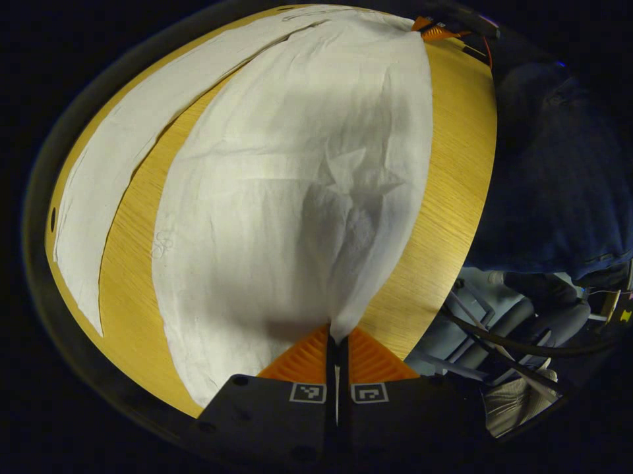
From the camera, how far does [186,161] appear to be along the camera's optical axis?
135mm

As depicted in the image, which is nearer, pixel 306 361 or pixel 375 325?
pixel 306 361

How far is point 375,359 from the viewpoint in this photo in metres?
0.091

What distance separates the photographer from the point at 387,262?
5.18 inches

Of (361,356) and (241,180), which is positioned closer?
(361,356)

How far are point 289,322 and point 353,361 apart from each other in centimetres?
5.9

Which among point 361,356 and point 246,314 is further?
point 246,314

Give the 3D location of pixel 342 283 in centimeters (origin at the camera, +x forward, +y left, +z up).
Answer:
(13.3, -1.7, -3.4)

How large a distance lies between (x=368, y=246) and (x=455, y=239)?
0.075 metres

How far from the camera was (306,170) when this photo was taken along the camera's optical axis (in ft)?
0.453

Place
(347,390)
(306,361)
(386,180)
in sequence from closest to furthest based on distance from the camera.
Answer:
(347,390)
(306,361)
(386,180)

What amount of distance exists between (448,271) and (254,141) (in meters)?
0.184

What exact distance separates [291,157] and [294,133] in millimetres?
23

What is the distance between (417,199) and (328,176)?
0.065 meters

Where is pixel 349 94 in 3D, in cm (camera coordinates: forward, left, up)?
(13.7, -2.3, 13.6)

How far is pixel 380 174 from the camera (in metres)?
0.133

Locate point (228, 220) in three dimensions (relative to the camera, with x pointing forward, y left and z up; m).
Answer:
(0.137, 0.061, 0.013)

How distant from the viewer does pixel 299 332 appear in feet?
0.453

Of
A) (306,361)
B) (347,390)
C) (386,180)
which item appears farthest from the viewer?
(386,180)

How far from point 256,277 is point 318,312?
0.051m

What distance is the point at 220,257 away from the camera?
137 millimetres

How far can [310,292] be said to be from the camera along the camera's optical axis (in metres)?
0.138

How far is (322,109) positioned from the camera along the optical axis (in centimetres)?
13.8
